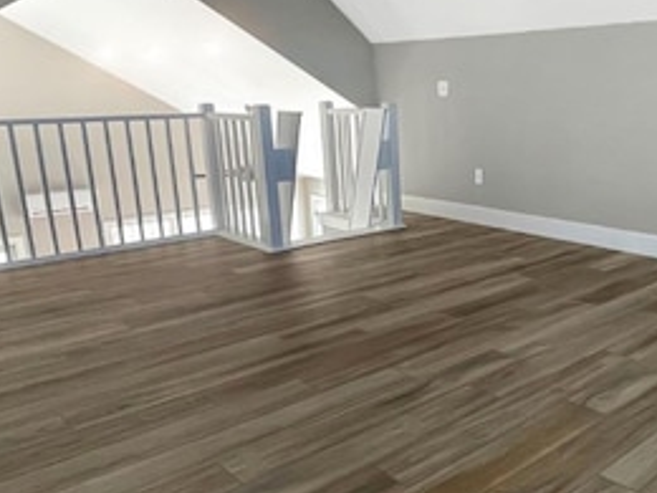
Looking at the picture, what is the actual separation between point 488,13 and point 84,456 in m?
3.96

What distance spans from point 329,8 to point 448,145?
1640 millimetres

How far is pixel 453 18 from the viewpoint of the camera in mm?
5031

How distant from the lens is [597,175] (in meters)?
4.15

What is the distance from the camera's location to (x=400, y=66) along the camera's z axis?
19.2 feet

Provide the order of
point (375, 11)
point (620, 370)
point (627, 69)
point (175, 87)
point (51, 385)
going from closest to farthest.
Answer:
1. point (620, 370)
2. point (51, 385)
3. point (627, 69)
4. point (375, 11)
5. point (175, 87)

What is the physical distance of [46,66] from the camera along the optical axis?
752 cm

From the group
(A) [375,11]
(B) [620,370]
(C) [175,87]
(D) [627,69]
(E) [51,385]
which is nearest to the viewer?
(B) [620,370]

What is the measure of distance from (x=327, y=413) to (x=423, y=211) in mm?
3882

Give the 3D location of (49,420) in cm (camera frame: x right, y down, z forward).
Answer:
(-85, 57, 237)

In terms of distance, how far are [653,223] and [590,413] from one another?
2354mm

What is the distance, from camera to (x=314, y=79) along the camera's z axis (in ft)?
19.6

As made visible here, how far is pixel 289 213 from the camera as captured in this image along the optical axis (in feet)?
15.2

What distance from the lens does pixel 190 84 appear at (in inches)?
294

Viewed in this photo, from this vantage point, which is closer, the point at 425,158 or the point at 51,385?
the point at 51,385

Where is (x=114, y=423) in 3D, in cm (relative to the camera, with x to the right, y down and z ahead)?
(-64, 57, 230)

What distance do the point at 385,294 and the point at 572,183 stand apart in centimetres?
182

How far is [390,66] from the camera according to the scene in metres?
5.99

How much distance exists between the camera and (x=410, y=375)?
241 centimetres

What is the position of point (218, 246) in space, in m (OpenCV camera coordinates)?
(-0.68, 0.01, 4.84)

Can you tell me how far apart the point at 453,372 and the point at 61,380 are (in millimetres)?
1448

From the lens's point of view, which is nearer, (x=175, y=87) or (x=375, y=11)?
(x=375, y=11)
